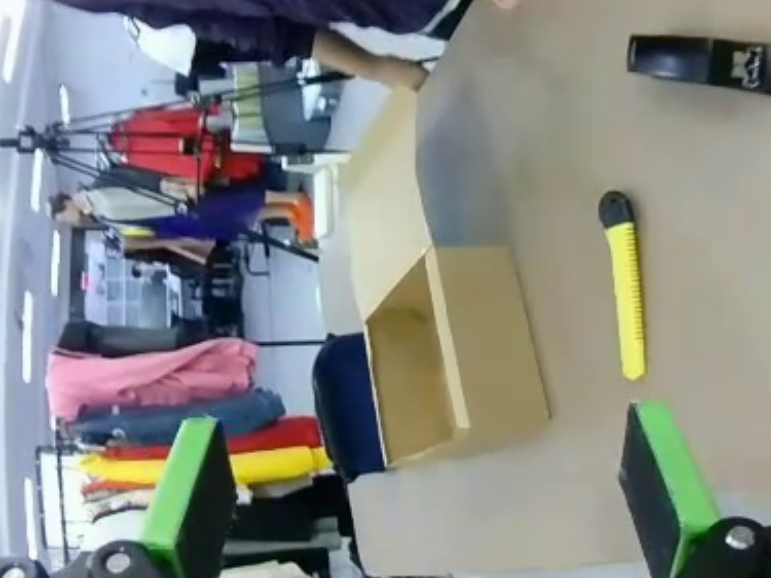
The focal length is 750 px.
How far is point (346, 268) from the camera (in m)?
1.242
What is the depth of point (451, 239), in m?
0.871
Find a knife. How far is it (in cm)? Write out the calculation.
Position in the image: (623, 286)
Edges: (613, 192), (641, 379)
Size in pixels = sqrt((641 - 613)^2 + (379 - 192)^2) = 189 px
Actual size ≈ 14.6 cm
Depth = focal length * actual size / size in pixels = 750 * 14.6 / 189 = 57.9 cm
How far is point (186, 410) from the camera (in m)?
2.175
